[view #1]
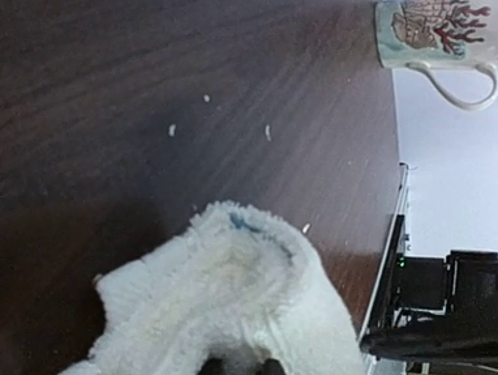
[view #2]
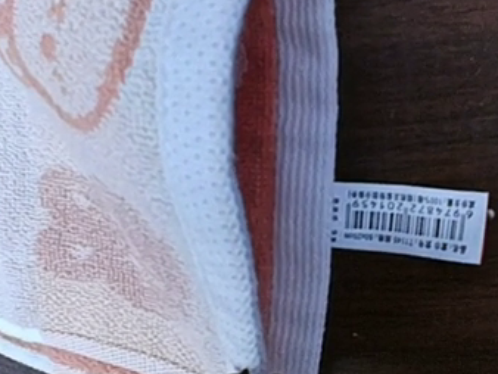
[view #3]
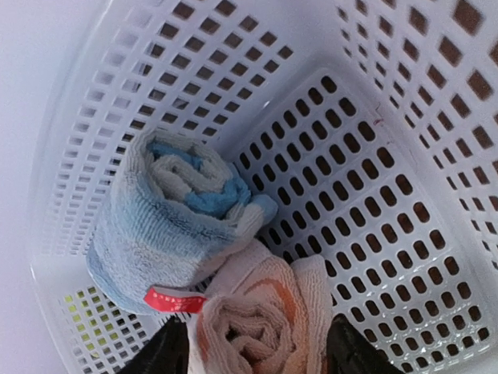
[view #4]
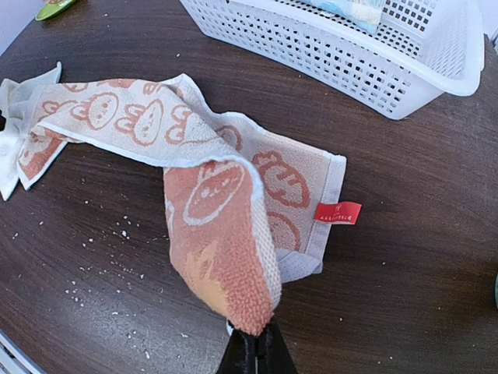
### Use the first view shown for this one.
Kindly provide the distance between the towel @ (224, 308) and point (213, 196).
5.9 cm.

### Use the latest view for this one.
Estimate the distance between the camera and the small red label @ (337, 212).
20.9 cm.

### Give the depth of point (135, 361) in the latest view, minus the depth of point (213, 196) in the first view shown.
3.4 cm.

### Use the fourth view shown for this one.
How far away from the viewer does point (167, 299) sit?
20.1 cm.

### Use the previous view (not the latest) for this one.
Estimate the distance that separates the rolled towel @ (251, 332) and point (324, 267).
5.3 cm.

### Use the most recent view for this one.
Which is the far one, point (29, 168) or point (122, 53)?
Point (122, 53).

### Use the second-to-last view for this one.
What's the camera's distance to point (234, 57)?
12.0 cm.

